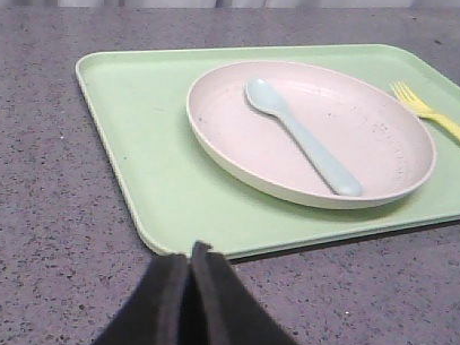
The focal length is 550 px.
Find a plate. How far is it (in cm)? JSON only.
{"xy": [379, 140], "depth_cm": 47.0}
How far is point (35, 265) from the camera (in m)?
0.321
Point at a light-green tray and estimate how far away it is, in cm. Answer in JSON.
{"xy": [182, 200], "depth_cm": 38.2}
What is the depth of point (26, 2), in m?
0.641
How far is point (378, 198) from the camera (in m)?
0.366
